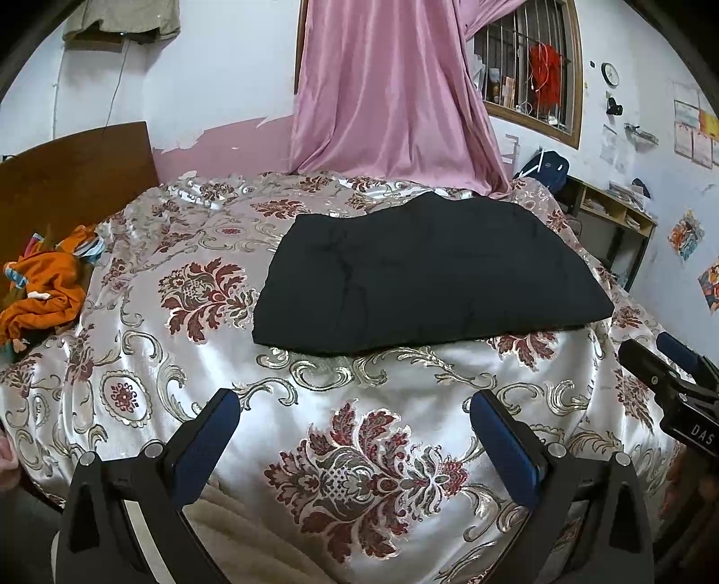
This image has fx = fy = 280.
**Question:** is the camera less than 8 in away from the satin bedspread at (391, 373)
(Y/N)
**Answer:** N

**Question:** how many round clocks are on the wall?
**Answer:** just one

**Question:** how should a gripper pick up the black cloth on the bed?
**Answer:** pinch it gently by an edge and lift slowly so it doesn't drag the bedspread along.

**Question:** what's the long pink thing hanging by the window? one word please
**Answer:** curtain

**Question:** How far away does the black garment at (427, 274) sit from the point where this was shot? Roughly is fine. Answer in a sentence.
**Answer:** The distance from the camera to the black garment at (427, 274) is 12 in.

